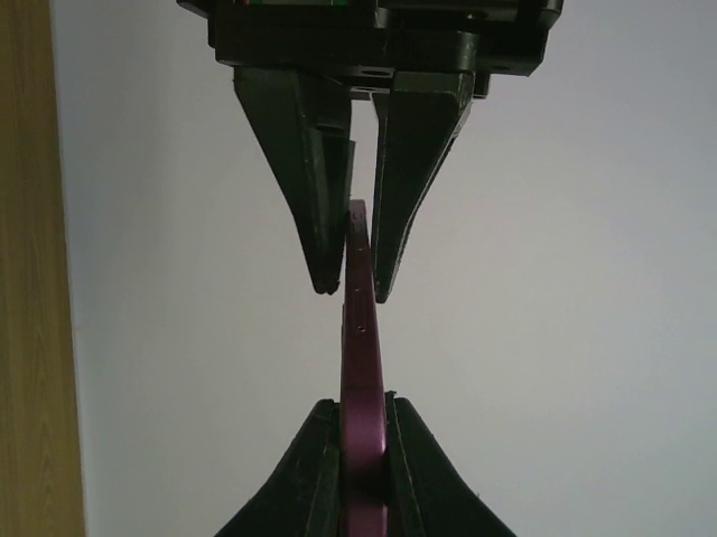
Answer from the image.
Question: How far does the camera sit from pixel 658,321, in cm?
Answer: 58.8

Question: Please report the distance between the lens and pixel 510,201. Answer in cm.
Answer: 56.8

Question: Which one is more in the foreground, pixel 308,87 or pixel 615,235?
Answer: pixel 308,87

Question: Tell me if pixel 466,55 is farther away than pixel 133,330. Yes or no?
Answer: no

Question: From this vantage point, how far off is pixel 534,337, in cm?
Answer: 57.8

